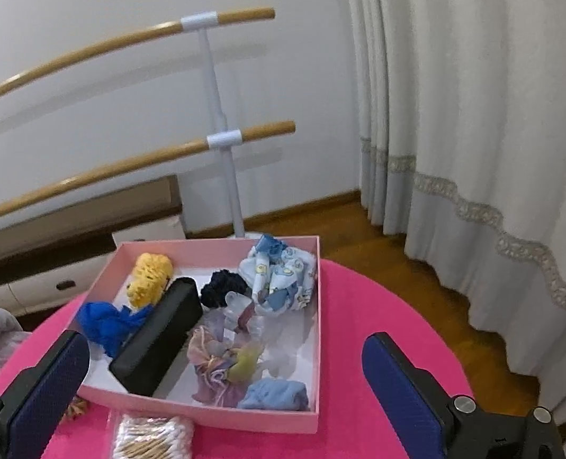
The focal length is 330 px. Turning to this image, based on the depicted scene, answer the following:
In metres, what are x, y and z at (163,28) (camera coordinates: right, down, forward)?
(-0.375, -0.699, 0.914)

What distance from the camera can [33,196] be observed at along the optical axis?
973mm

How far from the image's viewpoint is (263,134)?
1184mm

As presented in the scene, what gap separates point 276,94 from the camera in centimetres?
145.5

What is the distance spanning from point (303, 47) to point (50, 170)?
131.6 cm

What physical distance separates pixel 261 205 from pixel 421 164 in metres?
0.88

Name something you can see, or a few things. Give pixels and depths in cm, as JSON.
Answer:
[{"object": "light blue cloth", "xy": [275, 395], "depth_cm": 23.6}]

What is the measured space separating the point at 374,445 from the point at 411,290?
1175mm

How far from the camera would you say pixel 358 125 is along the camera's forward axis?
1.69 meters

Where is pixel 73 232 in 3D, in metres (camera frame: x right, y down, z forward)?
(-0.822, 0.005, 1.109)

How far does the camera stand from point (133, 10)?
1.03m

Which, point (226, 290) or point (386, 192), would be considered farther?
point (386, 192)

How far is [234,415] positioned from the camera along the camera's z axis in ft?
0.75

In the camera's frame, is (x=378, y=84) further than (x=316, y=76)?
No

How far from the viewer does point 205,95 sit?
133.4cm

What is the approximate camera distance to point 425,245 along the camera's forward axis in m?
1.34

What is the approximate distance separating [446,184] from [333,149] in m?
0.72

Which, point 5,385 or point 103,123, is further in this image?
point 103,123
